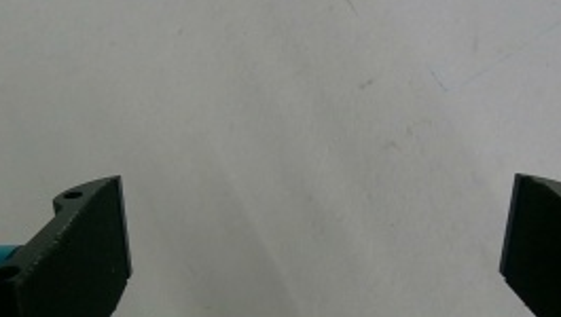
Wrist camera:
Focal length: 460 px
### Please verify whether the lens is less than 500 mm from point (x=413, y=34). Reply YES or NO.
YES.

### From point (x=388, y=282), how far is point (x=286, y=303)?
41 mm.

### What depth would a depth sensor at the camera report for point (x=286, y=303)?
175 mm.

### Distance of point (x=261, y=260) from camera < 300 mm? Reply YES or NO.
YES.

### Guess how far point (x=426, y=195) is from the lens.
188 mm.

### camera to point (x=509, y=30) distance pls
204 mm.

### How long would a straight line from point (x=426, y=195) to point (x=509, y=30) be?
83 mm.

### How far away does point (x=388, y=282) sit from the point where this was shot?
180 mm.

